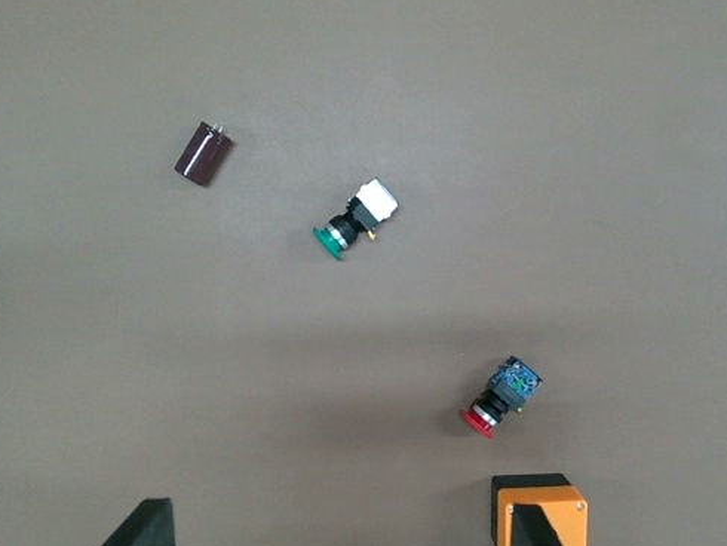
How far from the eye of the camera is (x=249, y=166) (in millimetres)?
551

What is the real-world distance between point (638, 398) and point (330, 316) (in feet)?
1.059

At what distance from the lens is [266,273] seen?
22.00 inches

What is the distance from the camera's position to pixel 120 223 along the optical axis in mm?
556

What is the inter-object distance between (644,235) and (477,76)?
8.80 inches

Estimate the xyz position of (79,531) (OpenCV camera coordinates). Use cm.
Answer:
(-29.1, 26.5, 57.9)

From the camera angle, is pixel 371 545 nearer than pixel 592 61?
No

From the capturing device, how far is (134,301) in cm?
56.1

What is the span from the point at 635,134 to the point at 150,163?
1.514 feet

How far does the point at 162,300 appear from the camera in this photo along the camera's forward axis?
1.841 ft

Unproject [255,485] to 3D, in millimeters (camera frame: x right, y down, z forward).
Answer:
(-109, 216, 574)

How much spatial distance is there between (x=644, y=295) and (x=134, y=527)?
0.541 m

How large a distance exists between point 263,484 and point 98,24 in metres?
0.464

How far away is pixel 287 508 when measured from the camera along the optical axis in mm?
576

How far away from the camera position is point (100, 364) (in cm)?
56.6

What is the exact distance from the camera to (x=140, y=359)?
566 millimetres

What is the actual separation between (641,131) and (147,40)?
470 mm

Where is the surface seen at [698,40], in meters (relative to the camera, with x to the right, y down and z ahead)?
(0.316, -0.219, 0.539)

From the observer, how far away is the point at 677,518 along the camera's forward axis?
573 millimetres
